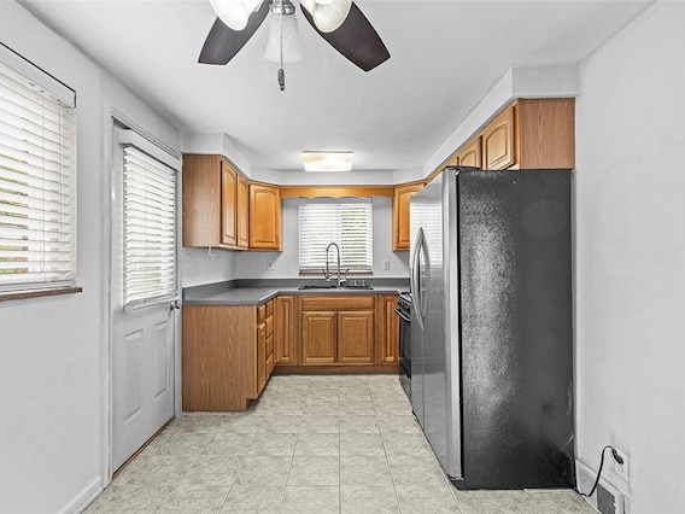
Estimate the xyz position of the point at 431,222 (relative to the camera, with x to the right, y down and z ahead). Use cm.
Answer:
(53, -21, 287)

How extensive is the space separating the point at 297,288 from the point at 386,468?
287 cm

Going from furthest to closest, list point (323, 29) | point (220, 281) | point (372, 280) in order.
point (372, 280) > point (220, 281) > point (323, 29)

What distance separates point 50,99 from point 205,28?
0.77 meters

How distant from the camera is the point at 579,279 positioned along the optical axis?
255 cm

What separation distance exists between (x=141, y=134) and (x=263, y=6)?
5.59 ft

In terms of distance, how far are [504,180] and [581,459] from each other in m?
1.52

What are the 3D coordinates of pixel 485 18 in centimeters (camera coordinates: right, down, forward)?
(62, -103, 207)

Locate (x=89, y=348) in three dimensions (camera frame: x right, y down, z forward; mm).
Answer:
(-1282, 462, 2400)

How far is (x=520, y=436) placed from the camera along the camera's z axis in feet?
8.33

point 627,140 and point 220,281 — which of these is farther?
point 220,281

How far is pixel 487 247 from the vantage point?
2.55 meters

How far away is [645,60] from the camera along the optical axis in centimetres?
203

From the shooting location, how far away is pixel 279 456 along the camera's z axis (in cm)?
295

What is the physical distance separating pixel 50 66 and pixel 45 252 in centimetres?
82

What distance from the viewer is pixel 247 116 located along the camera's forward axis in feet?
11.2

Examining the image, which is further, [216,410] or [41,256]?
[216,410]

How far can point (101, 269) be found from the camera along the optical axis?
8.26 ft

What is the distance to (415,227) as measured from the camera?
336 centimetres

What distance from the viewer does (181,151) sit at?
3.85 metres

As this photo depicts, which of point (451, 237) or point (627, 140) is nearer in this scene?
point (627, 140)

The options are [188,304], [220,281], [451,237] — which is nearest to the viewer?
[451,237]

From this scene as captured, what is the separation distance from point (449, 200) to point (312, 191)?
3.22m
